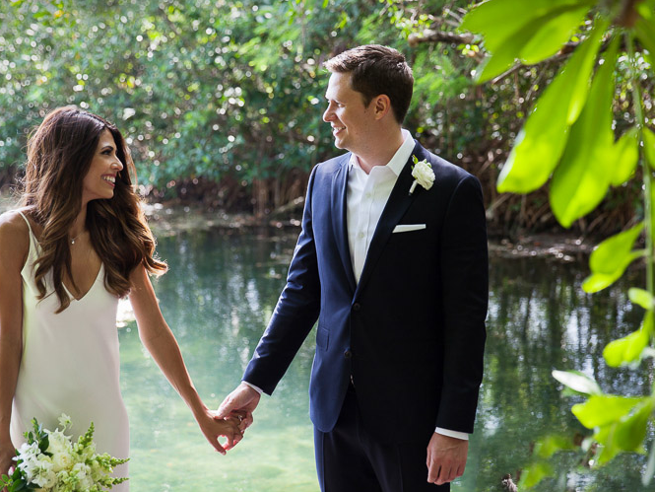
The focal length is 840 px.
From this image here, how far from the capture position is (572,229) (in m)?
10.9

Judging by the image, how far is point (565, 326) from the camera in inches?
256

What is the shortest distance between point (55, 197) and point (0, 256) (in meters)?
0.22

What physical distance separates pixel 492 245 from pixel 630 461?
247 inches

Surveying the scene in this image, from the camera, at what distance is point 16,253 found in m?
2.19

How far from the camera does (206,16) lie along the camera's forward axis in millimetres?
10190

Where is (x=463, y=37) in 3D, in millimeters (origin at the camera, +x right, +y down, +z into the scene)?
(825, -1264, 5183)

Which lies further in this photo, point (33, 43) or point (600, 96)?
point (33, 43)

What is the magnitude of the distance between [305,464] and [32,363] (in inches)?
77.9

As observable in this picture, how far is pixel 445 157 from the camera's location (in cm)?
1055

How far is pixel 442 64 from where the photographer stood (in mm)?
7059

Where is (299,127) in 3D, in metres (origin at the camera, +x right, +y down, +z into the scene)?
(-0.37, -1.58, 11.27)

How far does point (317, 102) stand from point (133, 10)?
2.90 metres

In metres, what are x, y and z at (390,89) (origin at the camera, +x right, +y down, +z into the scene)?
(0.17, -0.42, 2.26)

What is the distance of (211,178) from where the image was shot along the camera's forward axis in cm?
1272

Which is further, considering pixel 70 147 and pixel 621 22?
pixel 70 147

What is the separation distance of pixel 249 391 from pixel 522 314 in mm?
4754

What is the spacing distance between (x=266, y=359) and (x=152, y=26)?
28.6 feet

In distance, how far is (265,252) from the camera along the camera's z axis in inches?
377

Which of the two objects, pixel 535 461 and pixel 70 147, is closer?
pixel 535 461

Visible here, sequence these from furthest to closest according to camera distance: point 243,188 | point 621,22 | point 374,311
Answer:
point 243,188 → point 374,311 → point 621,22

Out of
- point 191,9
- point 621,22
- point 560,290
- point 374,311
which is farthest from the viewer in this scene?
point 191,9

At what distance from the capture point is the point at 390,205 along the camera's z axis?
7.26ft
